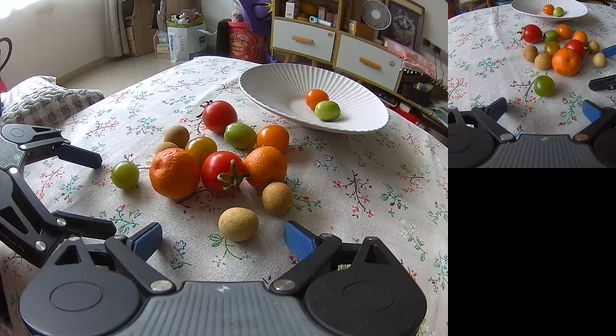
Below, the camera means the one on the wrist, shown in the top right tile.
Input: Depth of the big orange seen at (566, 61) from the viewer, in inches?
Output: 7 in
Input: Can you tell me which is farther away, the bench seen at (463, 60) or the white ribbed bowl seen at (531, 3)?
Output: the white ribbed bowl
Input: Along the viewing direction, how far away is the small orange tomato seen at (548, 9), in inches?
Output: 13 in
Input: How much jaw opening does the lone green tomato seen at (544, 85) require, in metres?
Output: 0.03 m
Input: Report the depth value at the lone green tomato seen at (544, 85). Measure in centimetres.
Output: 15 cm
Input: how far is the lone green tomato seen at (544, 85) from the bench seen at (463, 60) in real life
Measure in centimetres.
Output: 16 cm
